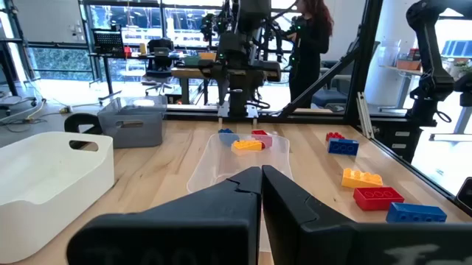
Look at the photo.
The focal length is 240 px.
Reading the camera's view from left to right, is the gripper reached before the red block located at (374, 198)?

Yes.

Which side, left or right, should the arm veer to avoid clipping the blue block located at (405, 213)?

Left.

